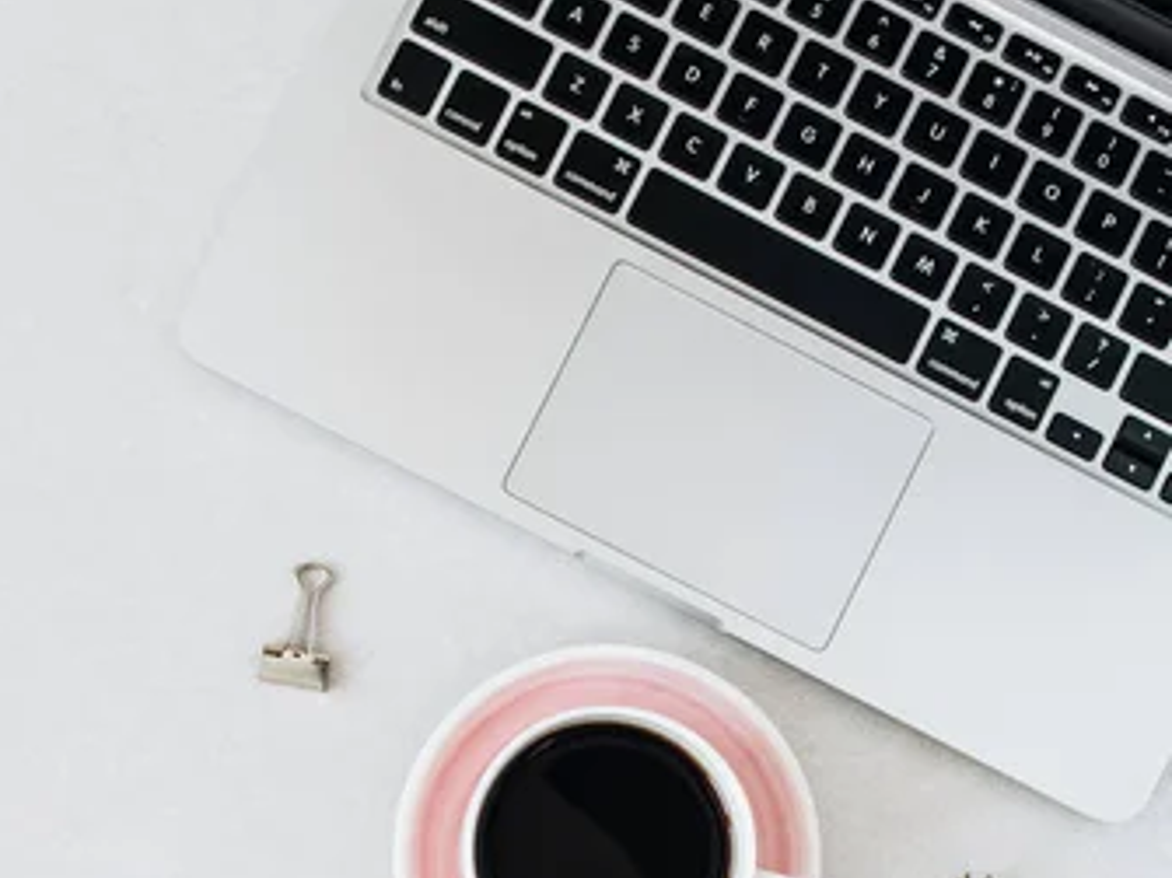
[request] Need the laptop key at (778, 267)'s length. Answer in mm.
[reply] roughly 93 mm
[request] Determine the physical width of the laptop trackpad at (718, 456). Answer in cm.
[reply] roughly 10.5 cm
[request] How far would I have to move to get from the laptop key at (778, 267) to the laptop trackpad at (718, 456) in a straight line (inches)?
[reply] roughly 2.3 in
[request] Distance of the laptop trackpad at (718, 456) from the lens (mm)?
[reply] roughly 887 mm
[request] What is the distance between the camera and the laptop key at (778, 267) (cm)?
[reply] roughly 88.0 cm
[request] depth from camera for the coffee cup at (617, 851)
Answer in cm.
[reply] roughly 84.5 cm
